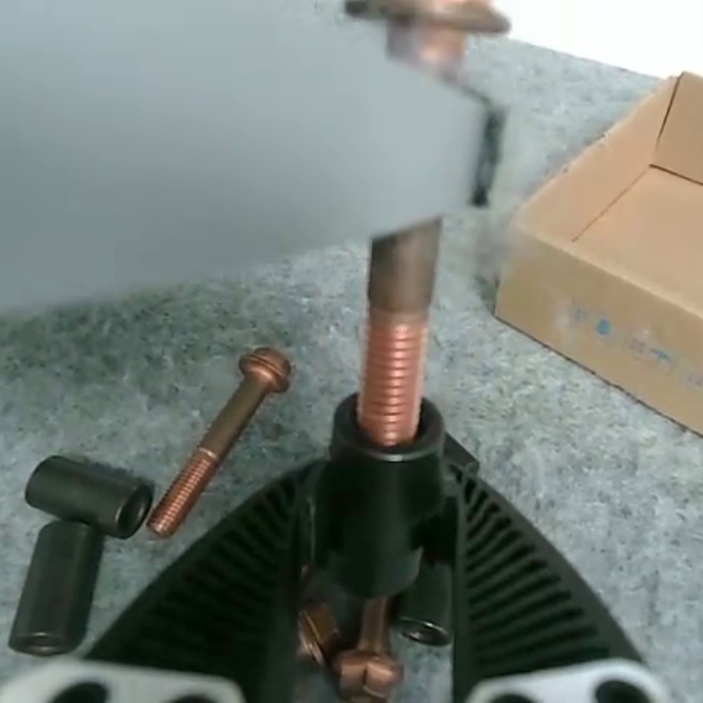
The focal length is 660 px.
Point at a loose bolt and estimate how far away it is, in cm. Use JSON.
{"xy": [221, 441], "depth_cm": 22.9}
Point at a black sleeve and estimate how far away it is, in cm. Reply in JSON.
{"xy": [384, 491], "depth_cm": 10.6}
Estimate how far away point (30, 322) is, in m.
0.271
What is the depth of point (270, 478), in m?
0.229
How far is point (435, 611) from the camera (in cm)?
18.9
